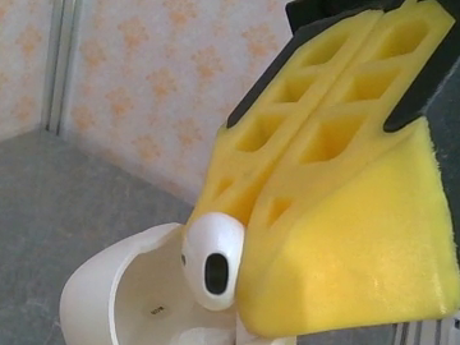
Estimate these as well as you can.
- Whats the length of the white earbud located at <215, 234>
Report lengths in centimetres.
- It measures roughly 1.5 centimetres.
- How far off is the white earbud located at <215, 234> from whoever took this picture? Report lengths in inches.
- It's 3.0 inches away.
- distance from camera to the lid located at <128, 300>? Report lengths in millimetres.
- Depth: 86 millimetres.
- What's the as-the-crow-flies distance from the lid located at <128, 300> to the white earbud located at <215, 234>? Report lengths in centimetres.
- The distance is about 2.1 centimetres.
